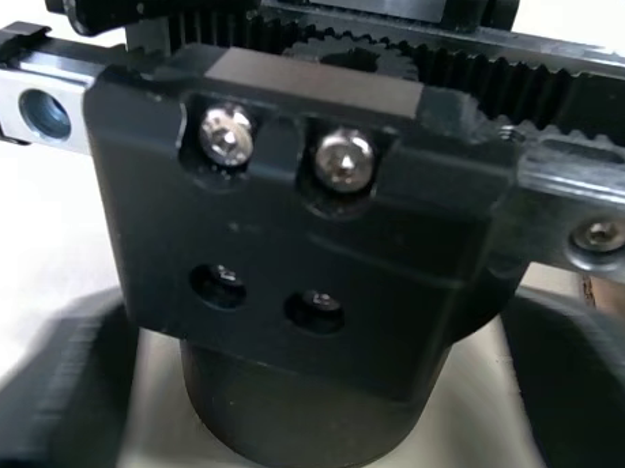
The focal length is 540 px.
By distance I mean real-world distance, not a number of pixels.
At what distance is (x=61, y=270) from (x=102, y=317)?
4.6 cm

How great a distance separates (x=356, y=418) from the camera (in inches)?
3.07

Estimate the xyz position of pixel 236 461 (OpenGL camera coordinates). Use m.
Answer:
(-0.013, -0.038, -0.088)

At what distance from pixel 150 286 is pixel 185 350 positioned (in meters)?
0.029

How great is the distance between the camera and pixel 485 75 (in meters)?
0.070

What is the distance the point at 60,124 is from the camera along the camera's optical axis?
2.64 inches

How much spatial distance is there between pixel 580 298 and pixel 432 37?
77 millimetres

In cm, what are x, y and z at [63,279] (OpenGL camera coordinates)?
(-5.4, -1.0, -11.2)

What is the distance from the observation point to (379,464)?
9.0cm

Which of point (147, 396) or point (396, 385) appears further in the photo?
point (147, 396)

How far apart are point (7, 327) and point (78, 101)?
6.1 centimetres

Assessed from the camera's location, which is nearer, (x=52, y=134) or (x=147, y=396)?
(x=52, y=134)

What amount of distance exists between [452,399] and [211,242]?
0.216ft

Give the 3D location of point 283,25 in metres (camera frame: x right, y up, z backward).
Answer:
(-0.004, 0.027, -0.072)

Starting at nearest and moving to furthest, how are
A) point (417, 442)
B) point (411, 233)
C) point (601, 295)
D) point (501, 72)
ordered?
point (411, 233), point (501, 72), point (417, 442), point (601, 295)

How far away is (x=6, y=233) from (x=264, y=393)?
0.270 feet

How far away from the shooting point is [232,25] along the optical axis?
7.3cm

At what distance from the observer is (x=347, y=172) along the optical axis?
50mm

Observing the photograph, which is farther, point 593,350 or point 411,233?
point 593,350

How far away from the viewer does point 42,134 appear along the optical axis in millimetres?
67

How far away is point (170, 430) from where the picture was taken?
0.090 metres

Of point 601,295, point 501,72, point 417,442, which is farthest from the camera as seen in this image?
point 601,295

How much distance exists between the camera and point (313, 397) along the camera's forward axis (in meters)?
0.074
